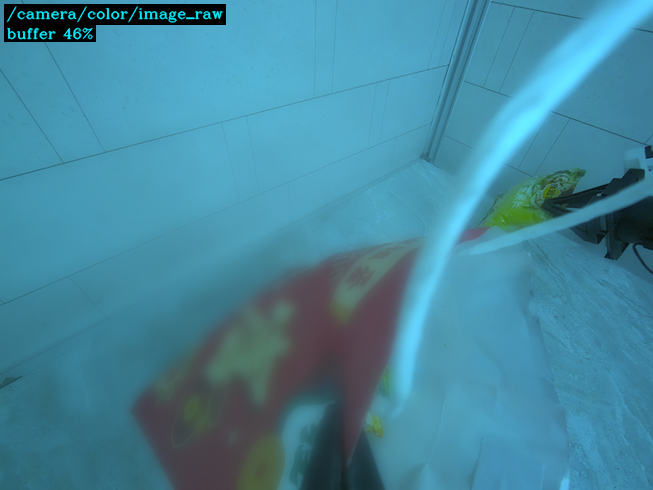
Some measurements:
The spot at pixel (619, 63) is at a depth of 48cm.
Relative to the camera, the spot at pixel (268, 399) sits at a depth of 11cm.
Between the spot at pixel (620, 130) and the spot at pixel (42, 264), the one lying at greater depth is the spot at pixel (620, 130).
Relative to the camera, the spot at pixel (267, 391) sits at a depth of 12cm.
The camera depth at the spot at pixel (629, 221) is 34cm.
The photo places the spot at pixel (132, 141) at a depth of 34cm.
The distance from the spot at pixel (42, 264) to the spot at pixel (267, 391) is 38cm.
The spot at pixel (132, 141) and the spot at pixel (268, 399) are 35cm apart.
